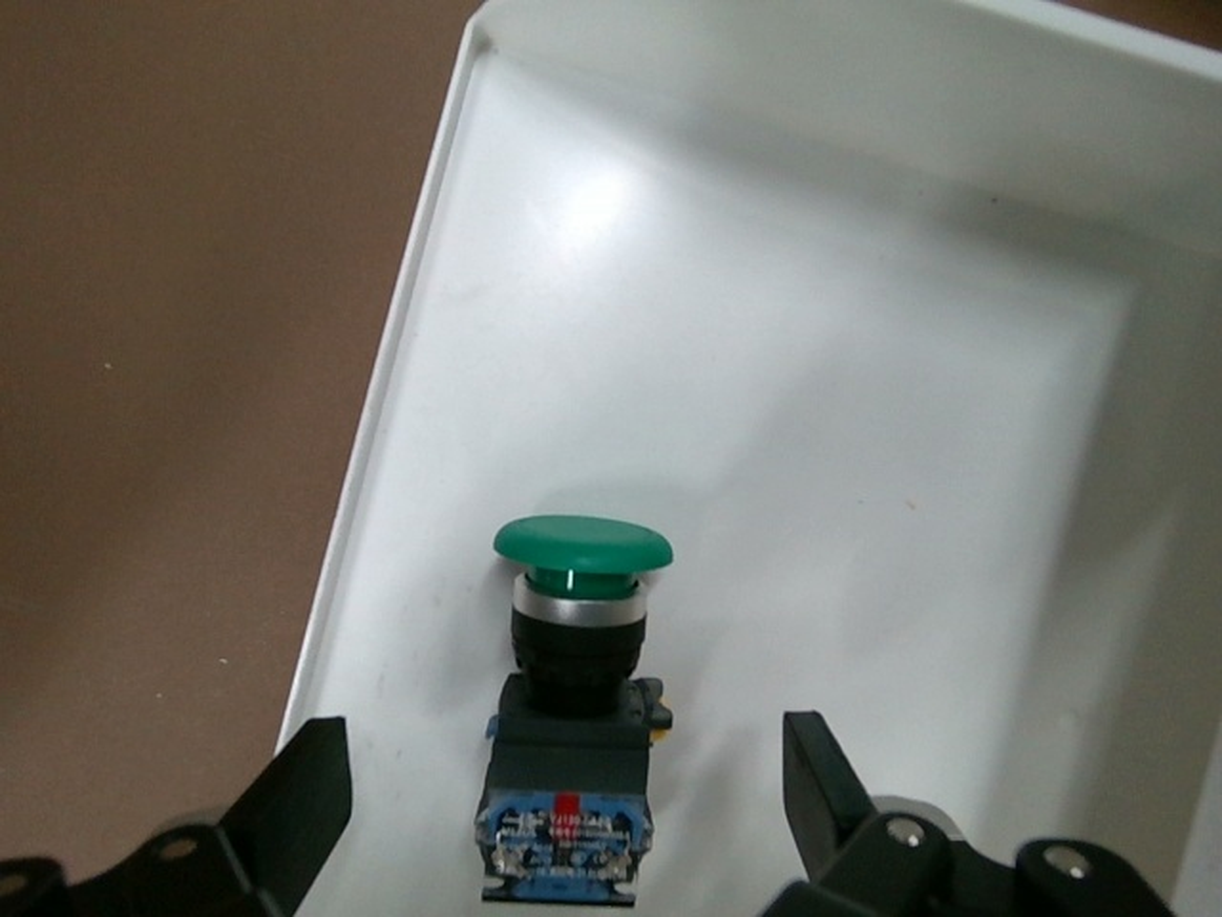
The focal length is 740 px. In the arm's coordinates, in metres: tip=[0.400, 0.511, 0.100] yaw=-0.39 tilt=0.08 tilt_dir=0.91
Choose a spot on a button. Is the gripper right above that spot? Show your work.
Button: at (569, 698)
Where the gripper would land: (566, 730)
Gap right in the picture ≈ 0.001 m
Gap up in the picture ≈ 0.011 m
Picture right, in the arm's axes = (cos(yaw), sin(yaw)) = (cos(-0.39), sin(-0.39)) = (0.925, -0.380)
Picture up, in the arm's axes = (-sin(yaw), cos(yaw)) = (0.380, 0.925)
Move = gap right × picture right + gap up × picture up = 0.001 × (0.925, -0.380) + 0.011 × (0.380, 0.925) = (0.005, 0.010) m
New position = tip + move = (0.400, 0.511) + (0.005, 0.010) = (0.405, 0.521) m
Length of the move = √(0.005² + 0.010²) = 0.011 m
Lined up (within 0.02 m)? 0.011 < 0.02, so yes
